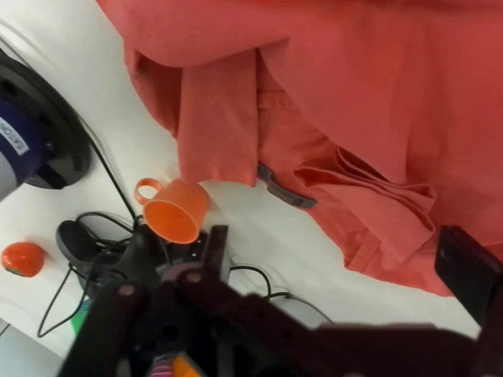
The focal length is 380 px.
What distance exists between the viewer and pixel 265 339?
0.272ft

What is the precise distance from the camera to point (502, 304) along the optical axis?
94 millimetres

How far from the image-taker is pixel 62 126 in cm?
36.3

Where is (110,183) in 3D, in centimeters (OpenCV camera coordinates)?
(-15.3, -0.5, 42.1)

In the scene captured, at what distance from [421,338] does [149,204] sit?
0.970 ft

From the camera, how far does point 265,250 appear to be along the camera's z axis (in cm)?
40.0

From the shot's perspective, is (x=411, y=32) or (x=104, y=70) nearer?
(x=411, y=32)

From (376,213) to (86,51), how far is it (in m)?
0.262

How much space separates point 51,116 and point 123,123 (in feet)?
0.223

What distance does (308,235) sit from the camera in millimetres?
363

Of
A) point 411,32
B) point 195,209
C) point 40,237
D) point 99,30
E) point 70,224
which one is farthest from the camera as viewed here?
point 40,237

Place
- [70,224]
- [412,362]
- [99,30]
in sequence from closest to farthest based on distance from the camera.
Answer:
1. [412,362]
2. [99,30]
3. [70,224]

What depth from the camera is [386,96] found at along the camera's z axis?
23.9 centimetres

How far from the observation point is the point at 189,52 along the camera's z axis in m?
0.234

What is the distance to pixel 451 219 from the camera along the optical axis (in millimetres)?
274

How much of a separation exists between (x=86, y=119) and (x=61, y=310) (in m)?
0.501

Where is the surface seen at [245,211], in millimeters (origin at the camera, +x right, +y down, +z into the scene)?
(-6, 21, 369)

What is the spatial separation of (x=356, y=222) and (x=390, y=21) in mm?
168

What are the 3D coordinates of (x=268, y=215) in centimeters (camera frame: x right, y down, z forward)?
(1.6, 2.6, 36.3)

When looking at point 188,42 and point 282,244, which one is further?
point 282,244

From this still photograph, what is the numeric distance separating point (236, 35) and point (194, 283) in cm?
15.8

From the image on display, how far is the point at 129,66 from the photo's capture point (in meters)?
0.268
